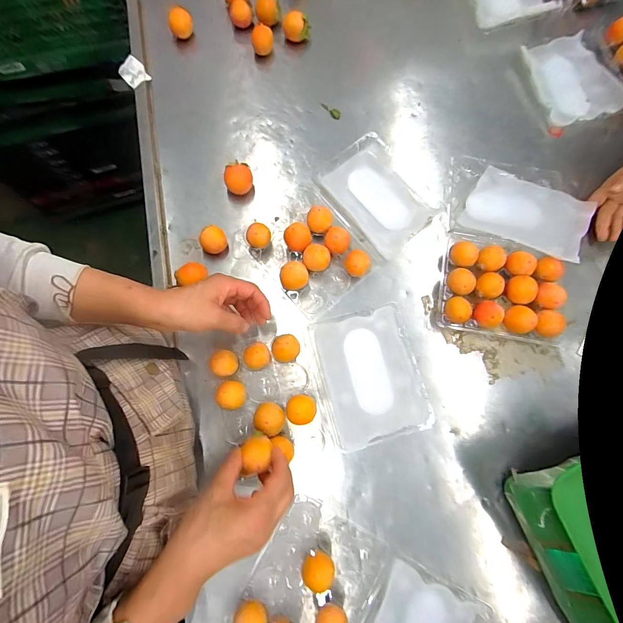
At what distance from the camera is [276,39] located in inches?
24.77

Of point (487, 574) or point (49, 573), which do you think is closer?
point (49, 573)

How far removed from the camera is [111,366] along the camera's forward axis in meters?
0.367

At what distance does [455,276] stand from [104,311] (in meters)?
0.471

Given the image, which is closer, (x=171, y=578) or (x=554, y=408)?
(x=171, y=578)

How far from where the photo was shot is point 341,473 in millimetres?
483

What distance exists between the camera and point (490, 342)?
0.525 meters

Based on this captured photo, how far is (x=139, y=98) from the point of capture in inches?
22.93

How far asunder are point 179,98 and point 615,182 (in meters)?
0.734

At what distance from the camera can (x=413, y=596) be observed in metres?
0.440

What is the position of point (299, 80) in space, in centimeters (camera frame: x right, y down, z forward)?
(-2.2, -43.4, 62.6)

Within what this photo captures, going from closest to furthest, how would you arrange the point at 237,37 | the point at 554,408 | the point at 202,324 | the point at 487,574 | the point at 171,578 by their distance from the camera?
the point at 171,578
the point at 202,324
the point at 487,574
the point at 554,408
the point at 237,37

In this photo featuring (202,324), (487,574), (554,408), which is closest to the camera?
(202,324)

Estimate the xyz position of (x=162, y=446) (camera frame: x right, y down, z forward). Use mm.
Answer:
(-163, 147, 363)

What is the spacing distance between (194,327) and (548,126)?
697 mm

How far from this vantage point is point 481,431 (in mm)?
506

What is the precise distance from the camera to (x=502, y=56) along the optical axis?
2.082 ft

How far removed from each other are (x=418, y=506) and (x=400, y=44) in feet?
2.683

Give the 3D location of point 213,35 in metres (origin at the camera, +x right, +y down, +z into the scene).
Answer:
(-0.188, -0.529, 0.639)

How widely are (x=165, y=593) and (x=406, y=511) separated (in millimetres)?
332

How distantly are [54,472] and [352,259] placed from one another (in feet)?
1.348

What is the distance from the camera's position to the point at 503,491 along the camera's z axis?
1.595ft

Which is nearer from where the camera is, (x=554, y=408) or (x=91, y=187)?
(x=554, y=408)
